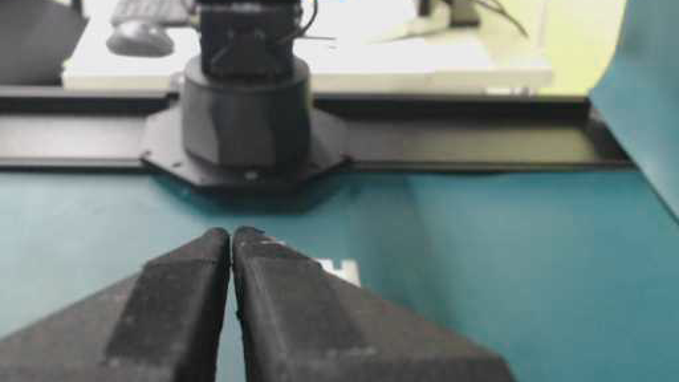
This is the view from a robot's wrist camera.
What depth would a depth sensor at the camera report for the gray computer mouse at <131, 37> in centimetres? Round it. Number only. 104
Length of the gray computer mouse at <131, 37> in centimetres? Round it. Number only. 7
